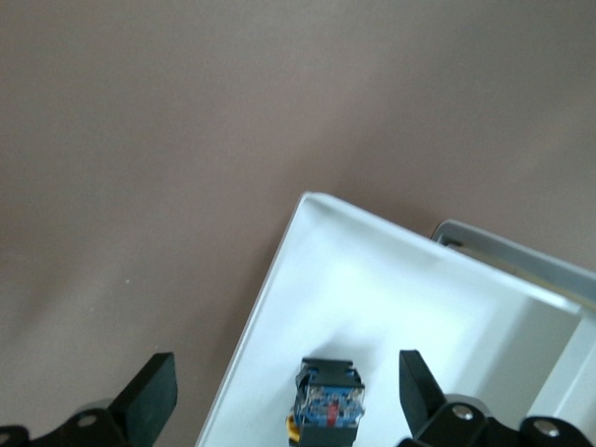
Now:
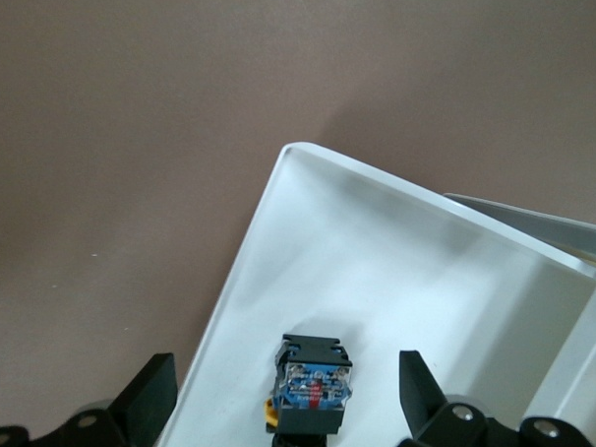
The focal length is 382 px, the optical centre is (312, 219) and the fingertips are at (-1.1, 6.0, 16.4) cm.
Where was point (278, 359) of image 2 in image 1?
[299, 381]
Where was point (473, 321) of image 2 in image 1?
[473, 344]
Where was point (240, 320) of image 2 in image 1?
[264, 346]
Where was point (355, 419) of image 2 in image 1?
[367, 435]
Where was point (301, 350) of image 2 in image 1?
[319, 373]
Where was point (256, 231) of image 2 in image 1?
[278, 268]
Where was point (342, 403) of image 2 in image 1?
[356, 420]
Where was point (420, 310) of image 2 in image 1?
[425, 335]
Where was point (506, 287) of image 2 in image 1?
[502, 314]
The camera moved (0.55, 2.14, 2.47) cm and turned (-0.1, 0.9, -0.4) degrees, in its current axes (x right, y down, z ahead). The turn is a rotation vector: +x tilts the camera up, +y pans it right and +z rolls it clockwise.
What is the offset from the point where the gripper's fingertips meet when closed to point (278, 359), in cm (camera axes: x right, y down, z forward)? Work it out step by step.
Match in image 1: (299, 381)
Lens distortion: small, but the shift is too small to rely on once the turn is undone
Depth by eye ~ 19.5 cm
Right of the camera = (x - centre x) * depth / focal length = (278 - 312) * 19.5 / 382 = -1.7 cm
Down from the camera = (y - centre y) * depth / focal length = (359 - 219) * 19.5 / 382 = 7.1 cm
Offset = (right, down, depth) - fingertips = (-1.7, 7.1, 19.5) - (-1.1, 6.0, 16.4) = (-0.6, 1.1, 3.1) cm
Is that point where the fingertips would close? no
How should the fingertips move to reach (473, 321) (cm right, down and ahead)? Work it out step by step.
Match in image 1: (473, 344)
Lens distortion: small
Without the rotation = (473, 344) rotated by (0.1, -0.9, 0.4) degrees = (465, 344)
Parallax in y = 344 - 321 = 23 px
Pixels from centre = 344 - 219 = 125 px
Depth = (focal length * move down - pixels from centre * move ahead) / parallax = (382 * 2.14 - 125 * 2.47) / 23 = (817.48 - 308.75) / 23 = 508.73 / 23 = 22.1 cm
Right of the camera = (x - centre x) * depth / focal length = (473 - 312) * 22.1 / 382 = 9.3 cm
Down from the camera = (y - centre y) * depth / focal length = (321 - 219) * 22.1 / 382 = 5.9 cm
Offset = (right, down, depth) - fingertips = (9.3, 5.9, 22.1) - (-1.1, 6.0, 16.4) = (10.4, -0.1, 5.7) cm
Is that point where the fingertips would close? no
